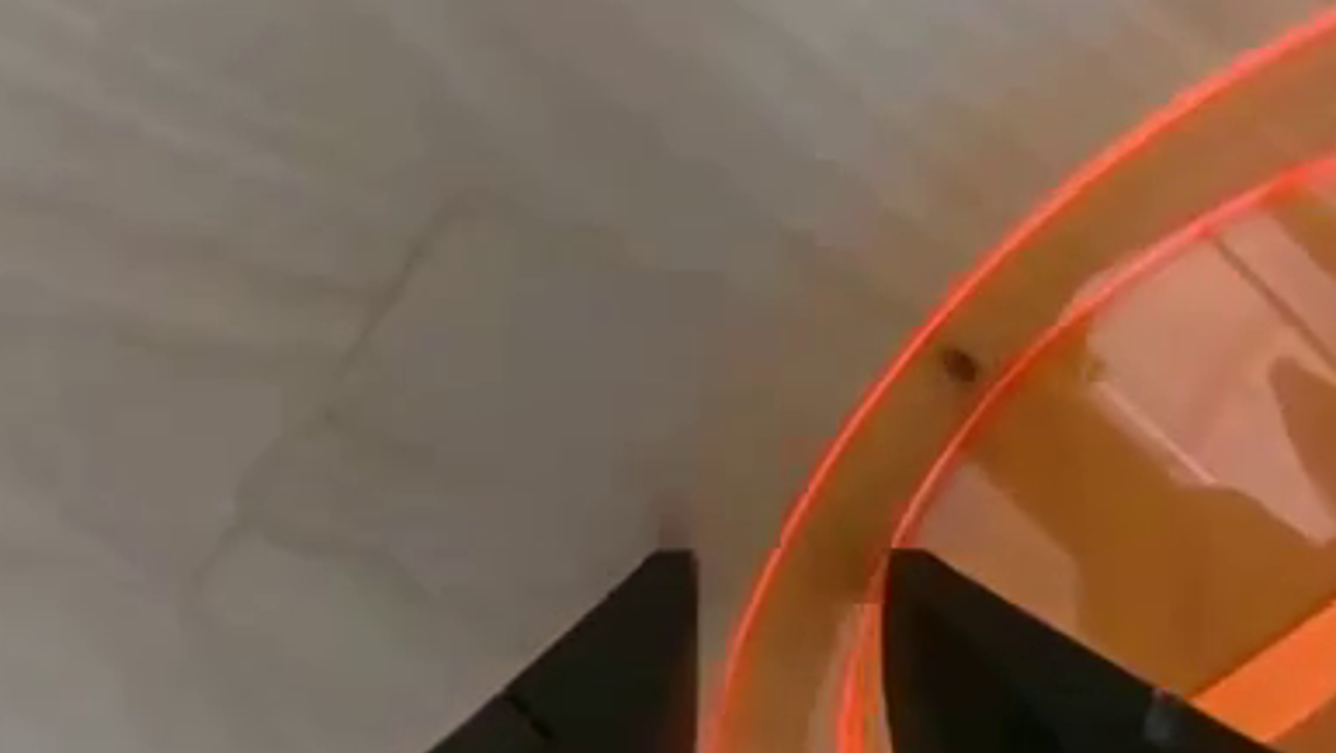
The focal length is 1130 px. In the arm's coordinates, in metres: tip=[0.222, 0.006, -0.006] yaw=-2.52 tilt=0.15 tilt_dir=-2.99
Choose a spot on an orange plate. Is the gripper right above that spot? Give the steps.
Orange plate: pixel (1296, 470)
Going straight down, the gripper lands at: (759, 532)
Gap right in the picture ~ 0.063 m
Gap up in the picture ~ 0.003 m
Picture right, in the arm's axes = (cos(yaw), sin(yaw)) = (cos(-2.52), sin(-2.52)) = (-0.813, -0.582)
Picture up, in the arm's axes = (-sin(yaw), cos(yaw)) = (0.582, -0.813)
Move = gap right * picture right + gap up * picture up = 0.063 * (-0.813, -0.582) + 0.003 * (0.582, -0.813) = (-0.049, -0.039) m
Goal = tip + move = (0.222, 0.006) + (-0.049, -0.039) = (0.173, -0.033) m
Distance to move = sqrt((-0.049)**2 + (-0.039)**2) = 0.063 m
Lined up (within 0.02 m)? 0.063 >= 0.02, so no
